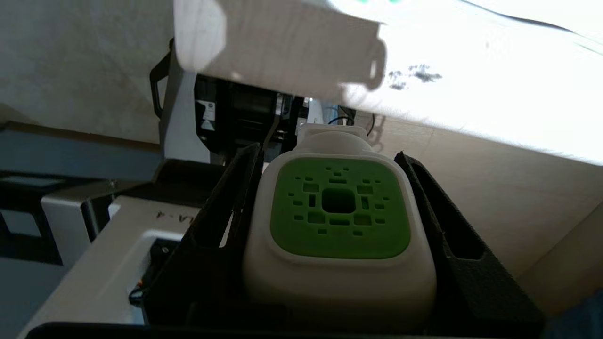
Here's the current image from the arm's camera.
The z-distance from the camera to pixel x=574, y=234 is 141.1 cm.
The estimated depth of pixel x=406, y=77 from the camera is 27.2 cm.
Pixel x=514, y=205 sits 136.7 cm from the camera.
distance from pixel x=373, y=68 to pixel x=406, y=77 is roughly 3.1 cm
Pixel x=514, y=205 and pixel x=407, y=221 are 159.3 cm apart.
